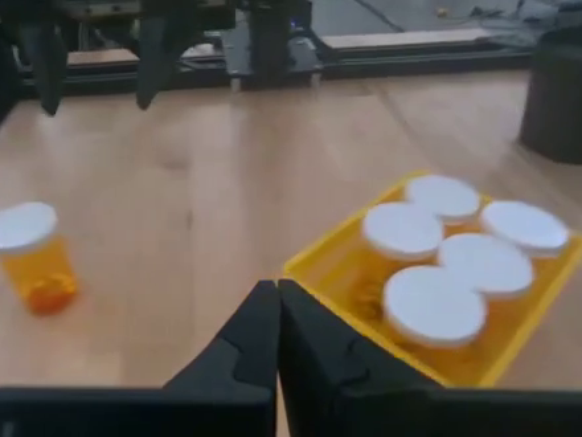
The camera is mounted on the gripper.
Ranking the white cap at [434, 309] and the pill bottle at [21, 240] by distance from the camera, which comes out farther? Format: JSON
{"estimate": "pill bottle"}

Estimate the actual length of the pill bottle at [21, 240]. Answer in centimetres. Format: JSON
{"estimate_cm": 7.6}

